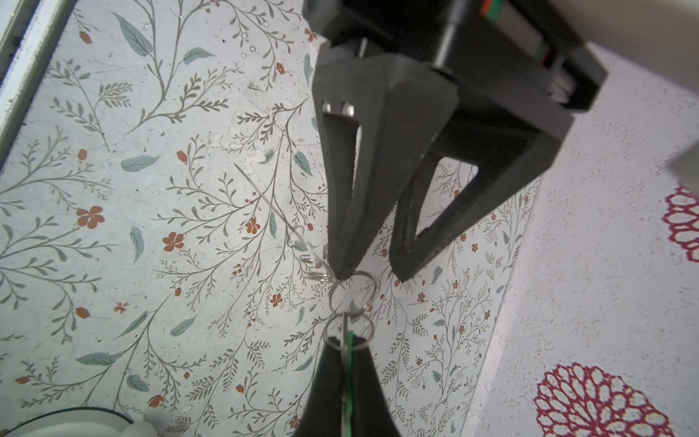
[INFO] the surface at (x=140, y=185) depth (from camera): 22.3 centimetres
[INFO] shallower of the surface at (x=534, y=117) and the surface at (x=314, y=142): the surface at (x=534, y=117)
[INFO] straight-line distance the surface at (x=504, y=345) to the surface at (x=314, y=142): 56.3 centimetres
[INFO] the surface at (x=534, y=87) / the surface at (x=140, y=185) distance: 28.8 centimetres
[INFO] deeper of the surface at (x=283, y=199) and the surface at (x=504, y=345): the surface at (x=504, y=345)
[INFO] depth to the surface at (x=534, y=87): 7.4 centimetres
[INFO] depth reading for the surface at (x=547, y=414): 43.9 centimetres
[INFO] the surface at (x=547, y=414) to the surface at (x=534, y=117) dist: 59.8 centimetres
